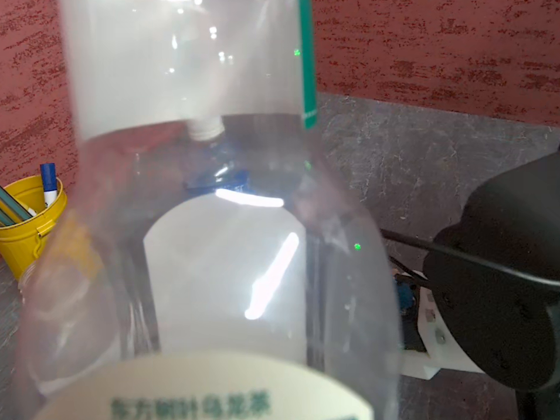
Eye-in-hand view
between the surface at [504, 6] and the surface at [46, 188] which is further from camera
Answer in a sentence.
Comparing the surface at [504, 6] with the surface at [46, 188], the object at greater depth is the surface at [504, 6].
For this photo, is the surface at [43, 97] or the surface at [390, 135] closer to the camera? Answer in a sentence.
Between the surface at [43, 97] and the surface at [390, 135], the lens is nearest to the surface at [43, 97].
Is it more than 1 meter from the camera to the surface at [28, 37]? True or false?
false
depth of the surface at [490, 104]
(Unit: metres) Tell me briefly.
The depth at the surface at [490, 104] is 0.73 meters.
